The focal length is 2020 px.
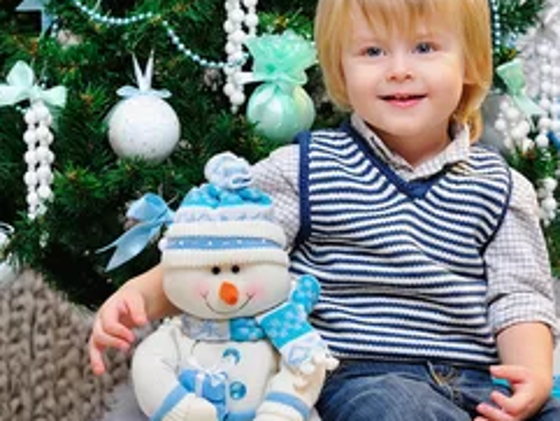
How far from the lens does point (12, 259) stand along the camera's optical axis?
8.37 ft

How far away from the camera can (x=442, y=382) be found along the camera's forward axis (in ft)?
7.59

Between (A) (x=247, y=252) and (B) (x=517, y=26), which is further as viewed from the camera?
(B) (x=517, y=26)

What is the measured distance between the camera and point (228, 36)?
99.1 inches

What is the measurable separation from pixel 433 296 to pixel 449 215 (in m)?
0.10

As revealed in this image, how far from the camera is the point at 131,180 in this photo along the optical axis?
2.46 m

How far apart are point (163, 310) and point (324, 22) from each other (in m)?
0.38

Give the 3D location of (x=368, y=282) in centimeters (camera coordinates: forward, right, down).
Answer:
(233, 10, 8)

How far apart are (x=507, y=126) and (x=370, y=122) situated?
359 mm

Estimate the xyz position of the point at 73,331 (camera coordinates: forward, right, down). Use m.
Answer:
(3.12, -0.32, 0.19)

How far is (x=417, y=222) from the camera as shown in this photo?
2.33 meters

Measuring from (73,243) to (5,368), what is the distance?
60 centimetres

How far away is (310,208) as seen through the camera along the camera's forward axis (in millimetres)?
2338

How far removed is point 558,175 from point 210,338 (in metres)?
0.64

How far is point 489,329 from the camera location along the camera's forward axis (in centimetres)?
236

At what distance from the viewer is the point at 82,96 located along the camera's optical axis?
2.45 metres

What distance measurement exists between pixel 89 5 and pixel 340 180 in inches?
17.9

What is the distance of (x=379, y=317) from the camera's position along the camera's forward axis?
7.64 ft

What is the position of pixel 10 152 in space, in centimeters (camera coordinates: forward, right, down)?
(259, -34, -7)
